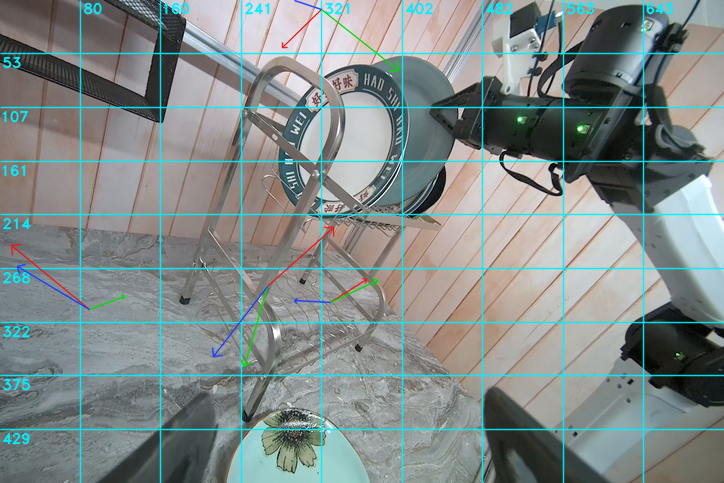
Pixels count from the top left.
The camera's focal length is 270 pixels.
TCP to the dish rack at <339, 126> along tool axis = 10 inches.
